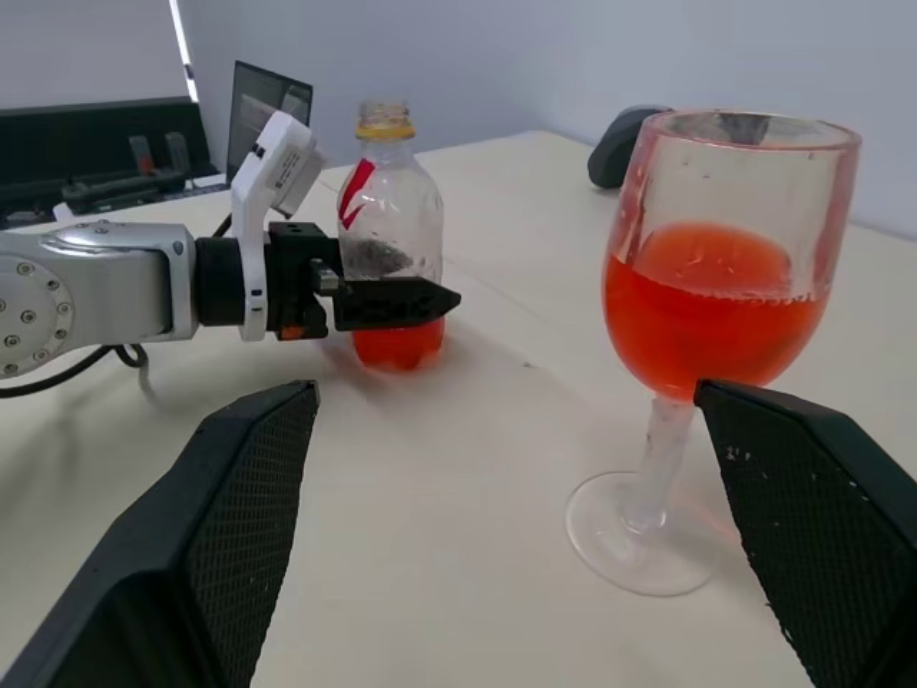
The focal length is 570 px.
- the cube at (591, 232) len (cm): not visible
